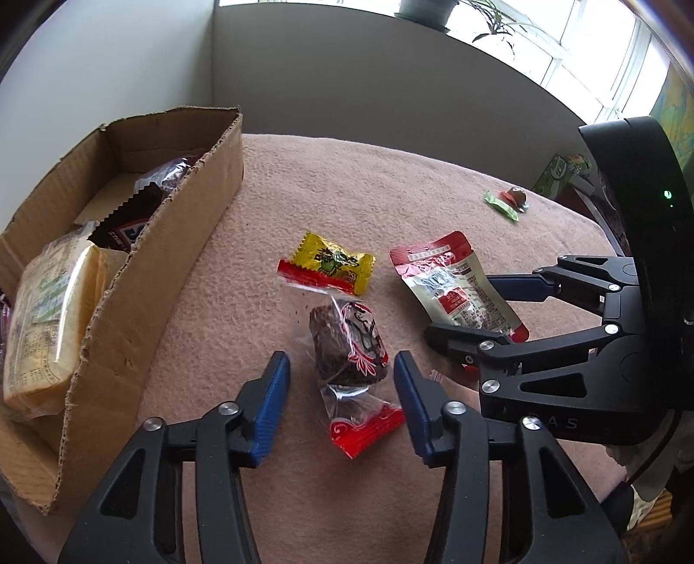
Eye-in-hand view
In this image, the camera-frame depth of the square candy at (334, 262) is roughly 15.7 centimetres.
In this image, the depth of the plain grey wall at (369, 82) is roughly 50.3 centimetres.
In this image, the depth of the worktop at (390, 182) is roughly 22.8 centimetres.
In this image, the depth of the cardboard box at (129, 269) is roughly 7.5 centimetres.
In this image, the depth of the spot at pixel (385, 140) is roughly 64.6 centimetres.
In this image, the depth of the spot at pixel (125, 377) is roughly 8.1 centimetres.
